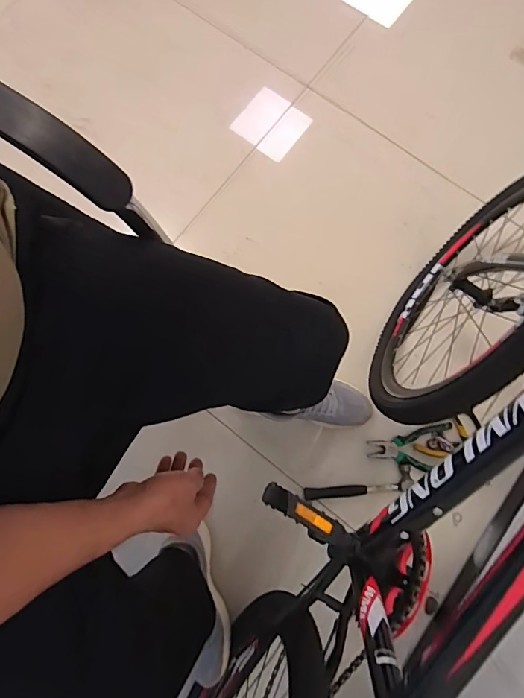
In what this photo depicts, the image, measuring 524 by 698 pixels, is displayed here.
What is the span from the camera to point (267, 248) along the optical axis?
1121 millimetres

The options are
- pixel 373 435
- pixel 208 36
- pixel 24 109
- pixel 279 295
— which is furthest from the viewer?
pixel 208 36

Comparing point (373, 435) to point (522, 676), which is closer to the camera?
point (522, 676)

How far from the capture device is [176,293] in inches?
20.78

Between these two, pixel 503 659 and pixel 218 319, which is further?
pixel 503 659

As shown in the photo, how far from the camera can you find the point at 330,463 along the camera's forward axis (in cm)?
99.8

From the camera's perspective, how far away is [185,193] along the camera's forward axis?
110.3 cm

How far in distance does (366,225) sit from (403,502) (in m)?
0.733

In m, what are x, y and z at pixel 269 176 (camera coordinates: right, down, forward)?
(0.019, -0.456, 1.128)

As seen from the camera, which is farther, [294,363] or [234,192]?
[234,192]

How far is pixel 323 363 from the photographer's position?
539 mm

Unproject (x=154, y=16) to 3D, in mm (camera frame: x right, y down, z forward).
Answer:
(-298, -923, 1135)

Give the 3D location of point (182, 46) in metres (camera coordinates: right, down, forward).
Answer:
(-0.210, -0.806, 1.100)

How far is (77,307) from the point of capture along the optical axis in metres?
0.514

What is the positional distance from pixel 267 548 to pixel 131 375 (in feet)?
1.887

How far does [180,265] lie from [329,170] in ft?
2.492

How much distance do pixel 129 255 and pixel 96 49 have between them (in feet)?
3.275

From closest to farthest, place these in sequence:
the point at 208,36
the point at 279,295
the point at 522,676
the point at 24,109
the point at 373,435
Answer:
1. the point at 24,109
2. the point at 279,295
3. the point at 522,676
4. the point at 373,435
5. the point at 208,36

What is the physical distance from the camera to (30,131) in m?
0.382

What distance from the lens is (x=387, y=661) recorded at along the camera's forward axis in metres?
0.497

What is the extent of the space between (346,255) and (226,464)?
0.576 meters

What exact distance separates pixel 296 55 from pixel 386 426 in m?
1.998

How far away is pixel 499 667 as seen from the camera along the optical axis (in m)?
0.795
